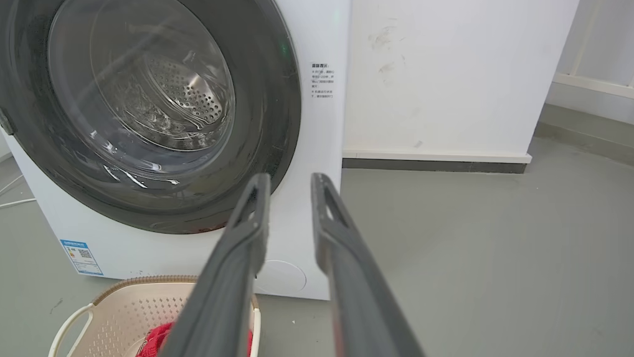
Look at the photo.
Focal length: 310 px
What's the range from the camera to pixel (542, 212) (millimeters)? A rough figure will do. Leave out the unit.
985
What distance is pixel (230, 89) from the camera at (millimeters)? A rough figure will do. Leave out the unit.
427
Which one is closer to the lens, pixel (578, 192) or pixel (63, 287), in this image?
pixel (63, 287)
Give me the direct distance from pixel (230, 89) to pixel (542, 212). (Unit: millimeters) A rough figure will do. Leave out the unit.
998
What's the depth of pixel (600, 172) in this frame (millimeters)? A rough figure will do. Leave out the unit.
1167
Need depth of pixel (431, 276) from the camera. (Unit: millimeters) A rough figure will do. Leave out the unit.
779
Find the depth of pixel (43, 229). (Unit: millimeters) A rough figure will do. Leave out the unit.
865
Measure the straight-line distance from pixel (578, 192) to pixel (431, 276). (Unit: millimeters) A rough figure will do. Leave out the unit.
669
